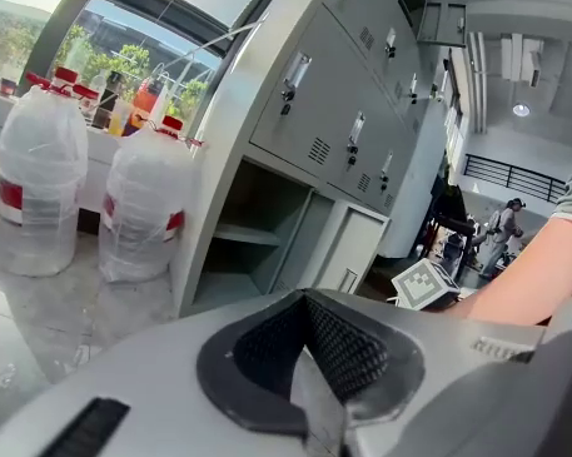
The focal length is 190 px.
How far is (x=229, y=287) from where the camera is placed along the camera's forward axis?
2.103 ft

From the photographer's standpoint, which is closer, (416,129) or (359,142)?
(359,142)

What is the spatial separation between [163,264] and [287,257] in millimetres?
433

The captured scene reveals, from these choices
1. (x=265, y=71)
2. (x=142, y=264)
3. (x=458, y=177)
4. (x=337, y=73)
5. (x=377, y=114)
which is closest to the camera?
(x=265, y=71)

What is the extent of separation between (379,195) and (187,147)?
826mm

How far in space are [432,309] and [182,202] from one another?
26.56 inches

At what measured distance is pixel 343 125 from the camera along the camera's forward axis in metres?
0.53

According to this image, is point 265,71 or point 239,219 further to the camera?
point 239,219

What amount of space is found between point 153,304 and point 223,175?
0.45m

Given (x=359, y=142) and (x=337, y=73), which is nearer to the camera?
(x=337, y=73)

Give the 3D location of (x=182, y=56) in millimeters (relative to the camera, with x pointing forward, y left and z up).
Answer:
(508, 419, 644)

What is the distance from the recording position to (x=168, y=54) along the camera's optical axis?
63.9 centimetres

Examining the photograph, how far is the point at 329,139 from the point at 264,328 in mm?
556

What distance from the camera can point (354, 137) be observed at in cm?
57.2

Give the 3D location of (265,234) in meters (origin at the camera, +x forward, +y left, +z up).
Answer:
(0.638, 0.067, -0.022)

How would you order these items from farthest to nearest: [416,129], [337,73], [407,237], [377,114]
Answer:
[407,237], [416,129], [377,114], [337,73]

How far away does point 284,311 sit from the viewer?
0.305ft

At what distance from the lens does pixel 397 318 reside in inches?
2.84

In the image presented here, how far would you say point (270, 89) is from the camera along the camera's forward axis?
14.25 inches

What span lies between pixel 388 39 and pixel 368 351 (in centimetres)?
94.5

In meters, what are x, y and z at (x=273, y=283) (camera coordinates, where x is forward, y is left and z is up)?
(0.646, 0.043, -0.189)

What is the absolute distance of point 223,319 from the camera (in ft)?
0.26

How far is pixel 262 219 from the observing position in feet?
2.37
